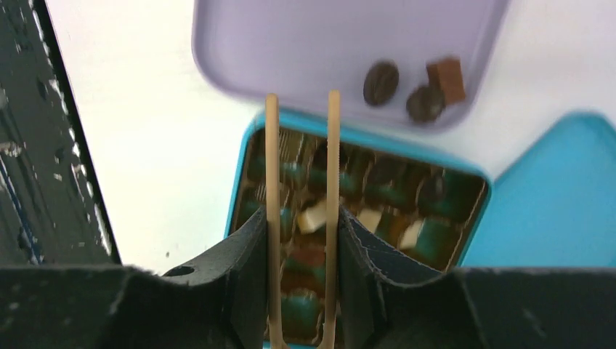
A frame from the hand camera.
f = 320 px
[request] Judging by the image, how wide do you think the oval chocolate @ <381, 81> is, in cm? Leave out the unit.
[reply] 2.5
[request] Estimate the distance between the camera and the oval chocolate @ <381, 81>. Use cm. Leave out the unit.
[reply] 23.6
